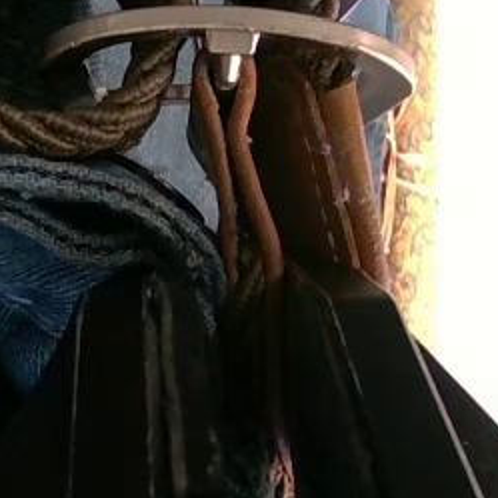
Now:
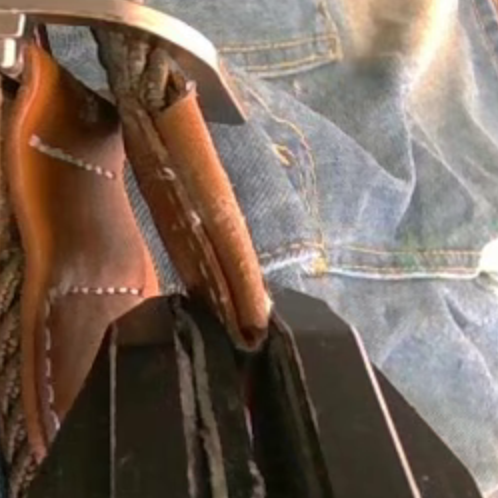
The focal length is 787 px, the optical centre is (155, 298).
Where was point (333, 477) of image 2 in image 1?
on the gripper
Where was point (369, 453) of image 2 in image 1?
on the gripper
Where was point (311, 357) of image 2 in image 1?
on the gripper
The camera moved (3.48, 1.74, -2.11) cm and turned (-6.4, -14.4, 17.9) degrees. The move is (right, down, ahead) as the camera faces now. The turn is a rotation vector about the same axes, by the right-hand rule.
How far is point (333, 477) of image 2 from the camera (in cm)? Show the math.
Match in image 1: it moves with the camera, so can't triangulate
Depth by eye ≈ 6.1 cm
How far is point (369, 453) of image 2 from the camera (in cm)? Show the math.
Match in image 1: it moves with the camera, so can't triangulate
Depth by eye ≈ 6.4 cm
